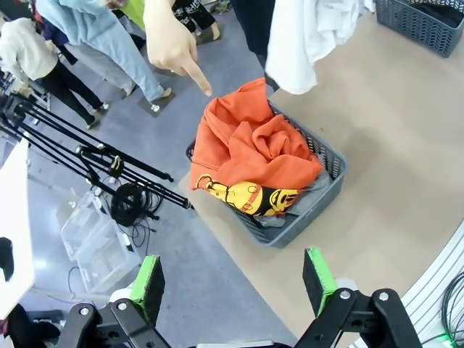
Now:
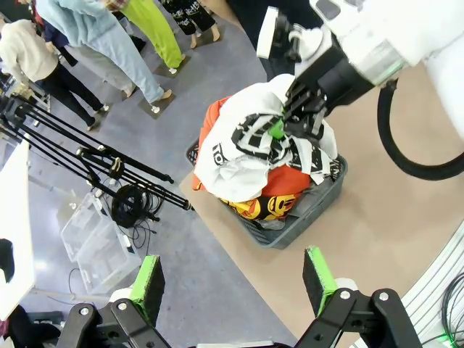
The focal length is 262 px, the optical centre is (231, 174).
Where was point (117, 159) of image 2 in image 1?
[116, 157]
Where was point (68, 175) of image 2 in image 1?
[68, 174]
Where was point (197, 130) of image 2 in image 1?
[196, 127]
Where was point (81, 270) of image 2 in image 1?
[81, 268]
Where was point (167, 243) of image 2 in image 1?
[166, 242]
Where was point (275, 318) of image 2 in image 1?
[275, 317]
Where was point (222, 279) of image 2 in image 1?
[222, 278]
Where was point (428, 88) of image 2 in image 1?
[429, 86]
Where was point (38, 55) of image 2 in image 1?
[37, 53]
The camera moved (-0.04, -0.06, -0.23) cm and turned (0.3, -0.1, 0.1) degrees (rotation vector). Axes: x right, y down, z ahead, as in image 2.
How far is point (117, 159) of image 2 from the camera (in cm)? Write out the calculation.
In image 1: (116, 157)
Lens distortion: too large to triangulate
Estimated depth ≈ 120.0 cm
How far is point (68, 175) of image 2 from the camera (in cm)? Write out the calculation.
In image 1: (68, 174)
Lens distortion: too large to triangulate
Estimated depth ≈ 250.9 cm
